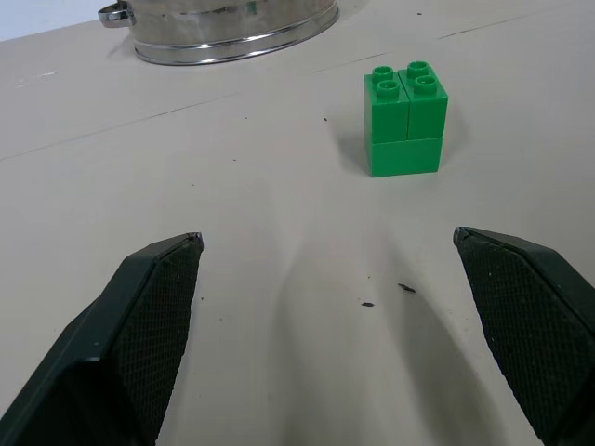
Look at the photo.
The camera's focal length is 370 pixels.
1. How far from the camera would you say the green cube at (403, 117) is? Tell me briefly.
The green cube at (403, 117) lies at roughly 157 millimetres from the camera.
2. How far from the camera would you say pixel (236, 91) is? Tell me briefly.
Pixel (236, 91) lies at roughly 273 millimetres from the camera.
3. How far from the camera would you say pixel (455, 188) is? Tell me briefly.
Pixel (455, 188) lies at roughly 164 millimetres from the camera.
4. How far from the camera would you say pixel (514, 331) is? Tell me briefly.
Pixel (514, 331) lies at roughly 75 millimetres from the camera.
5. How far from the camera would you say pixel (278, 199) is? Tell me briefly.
Pixel (278, 199) lies at roughly 174 millimetres from the camera.
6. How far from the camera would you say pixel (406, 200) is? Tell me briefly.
Pixel (406, 200) lies at roughly 162 millimetres from the camera.
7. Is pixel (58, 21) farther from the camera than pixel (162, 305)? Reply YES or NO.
YES
